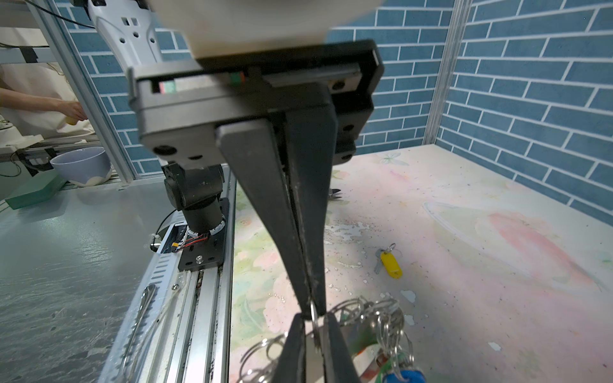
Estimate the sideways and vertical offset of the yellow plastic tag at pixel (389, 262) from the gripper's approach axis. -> 0.131 m right / 0.157 m down
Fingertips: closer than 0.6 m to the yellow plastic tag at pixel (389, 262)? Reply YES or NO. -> YES
